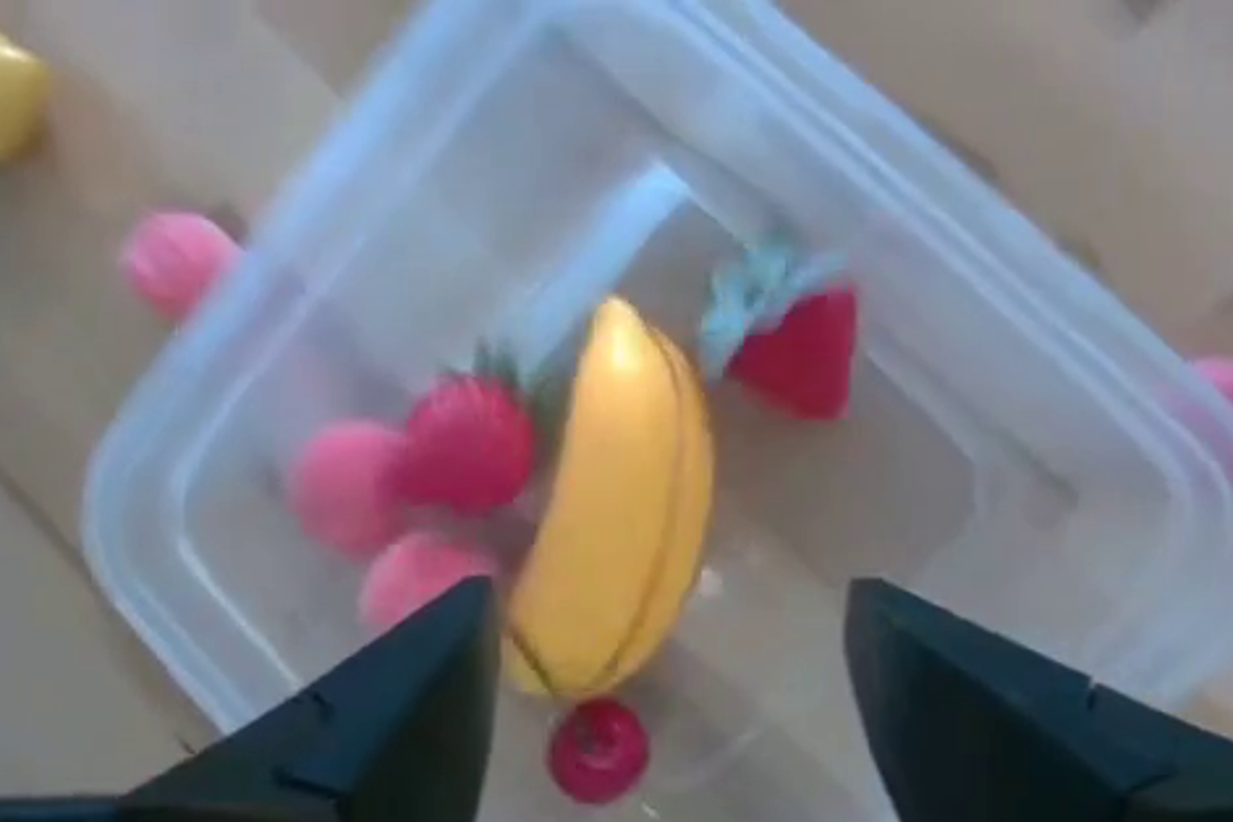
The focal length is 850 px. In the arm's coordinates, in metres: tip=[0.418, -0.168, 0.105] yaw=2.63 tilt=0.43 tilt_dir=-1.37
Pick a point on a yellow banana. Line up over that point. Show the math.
Yellow banana: pixel (616, 498)
Going straight down, the gripper lands at: (783, 531)
Offset right in the image ≈ -0.033 m
Offset up in the image ≈ 0.010 m
Image right, in the arm's axes = (cos(yaw), sin(yaw)) = (cos(2.63), sin(2.63)) = (-0.872, 0.490)
Image up, in the arm's axes = (-sin(yaw), cos(yaw)) = (-0.490, -0.872)
Move = offset right × image right + offset up × image up = -0.033 × (-0.872, 0.490) + 0.010 × (-0.490, -0.872) = (0.024, -0.025) m
Goal = tip + move = (0.418, -0.168) + (0.024, -0.025) = (0.442, -0.193) m
Length of the move = √(0.024² + (-0.025)²) = 0.035 m
Lined up before the move (within 0.02 m)? 0.035 ≥ 0.02, so no
